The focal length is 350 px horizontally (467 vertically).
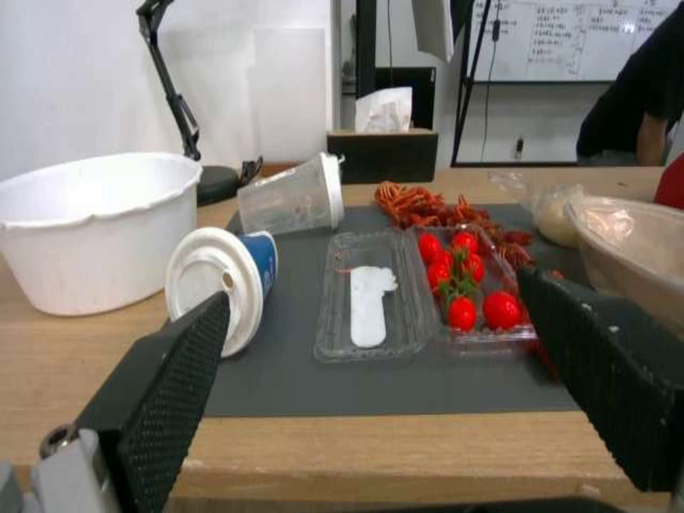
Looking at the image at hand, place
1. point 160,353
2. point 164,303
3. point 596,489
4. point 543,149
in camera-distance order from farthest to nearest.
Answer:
point 543,149 > point 164,303 > point 596,489 > point 160,353

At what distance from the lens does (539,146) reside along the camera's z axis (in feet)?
9.248

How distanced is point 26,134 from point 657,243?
1.226 meters

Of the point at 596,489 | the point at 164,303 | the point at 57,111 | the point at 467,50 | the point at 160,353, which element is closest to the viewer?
the point at 160,353

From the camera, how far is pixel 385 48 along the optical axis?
8.422 feet

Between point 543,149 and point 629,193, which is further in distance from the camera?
point 543,149

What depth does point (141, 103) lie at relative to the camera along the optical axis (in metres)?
0.807

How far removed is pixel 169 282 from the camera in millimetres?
305

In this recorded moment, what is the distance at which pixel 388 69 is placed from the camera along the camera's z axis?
103.59 inches

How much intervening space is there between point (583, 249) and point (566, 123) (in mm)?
2942

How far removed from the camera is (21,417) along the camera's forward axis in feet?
0.920

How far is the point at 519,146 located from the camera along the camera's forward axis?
2.821 m

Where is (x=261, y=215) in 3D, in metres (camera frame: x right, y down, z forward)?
(-0.114, -0.048, 0.500)

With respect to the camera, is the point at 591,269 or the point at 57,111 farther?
the point at 57,111

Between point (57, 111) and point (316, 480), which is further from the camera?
point (57, 111)

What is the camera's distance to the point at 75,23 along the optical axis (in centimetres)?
75.8

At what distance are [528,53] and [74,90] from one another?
2.620 metres

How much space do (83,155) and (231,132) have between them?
0.376m

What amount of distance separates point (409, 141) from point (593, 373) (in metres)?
0.669

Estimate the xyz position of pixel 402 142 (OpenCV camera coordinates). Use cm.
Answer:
(12.8, -18.1, 71.6)

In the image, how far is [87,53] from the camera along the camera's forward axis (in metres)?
0.777

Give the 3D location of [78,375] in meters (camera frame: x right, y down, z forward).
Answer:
(-0.239, 0.079, 0.316)

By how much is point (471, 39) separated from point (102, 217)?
258.2cm
